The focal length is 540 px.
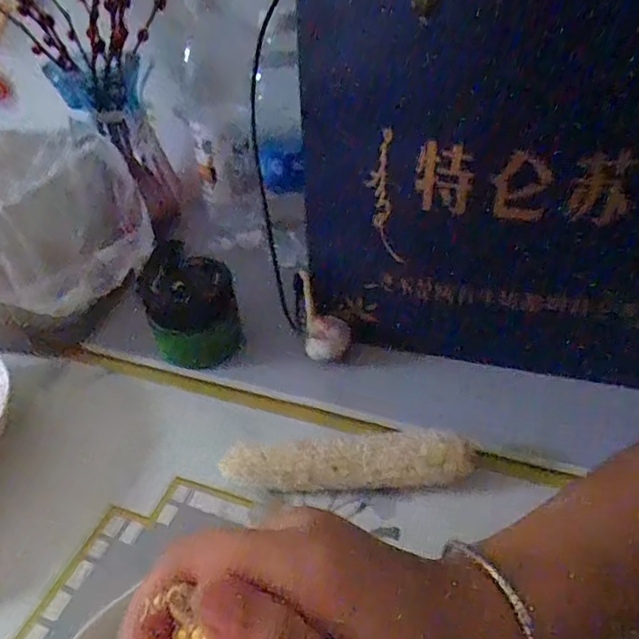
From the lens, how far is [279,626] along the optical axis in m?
0.155

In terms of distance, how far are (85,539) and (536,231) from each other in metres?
0.336

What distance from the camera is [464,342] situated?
0.414m

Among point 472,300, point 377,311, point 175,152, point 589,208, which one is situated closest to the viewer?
point 589,208

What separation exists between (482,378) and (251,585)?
310 millimetres

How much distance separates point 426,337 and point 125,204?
0.268 meters

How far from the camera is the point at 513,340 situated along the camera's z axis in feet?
1.310

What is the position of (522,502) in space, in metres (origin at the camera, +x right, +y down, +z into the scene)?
(0.126, 0.114, 0.336)

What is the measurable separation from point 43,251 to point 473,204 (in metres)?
0.302

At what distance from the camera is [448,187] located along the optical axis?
0.323 meters

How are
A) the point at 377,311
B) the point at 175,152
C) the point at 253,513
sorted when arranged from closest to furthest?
the point at 253,513 < the point at 377,311 < the point at 175,152

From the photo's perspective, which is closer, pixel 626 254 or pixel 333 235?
pixel 626 254

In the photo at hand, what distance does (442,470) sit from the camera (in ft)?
1.080

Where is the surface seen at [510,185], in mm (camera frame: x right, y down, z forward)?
(109, -76, 308)

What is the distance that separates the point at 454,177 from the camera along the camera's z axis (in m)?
0.316

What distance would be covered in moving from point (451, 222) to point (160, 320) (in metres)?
0.238

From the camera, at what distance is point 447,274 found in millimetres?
372

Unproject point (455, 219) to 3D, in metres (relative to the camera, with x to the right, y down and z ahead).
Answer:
(0.085, -0.063, 0.339)

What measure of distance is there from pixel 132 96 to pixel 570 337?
468 mm

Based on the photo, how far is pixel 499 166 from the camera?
30.6cm

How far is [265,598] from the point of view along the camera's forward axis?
16.0 cm

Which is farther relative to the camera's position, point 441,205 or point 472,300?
point 472,300
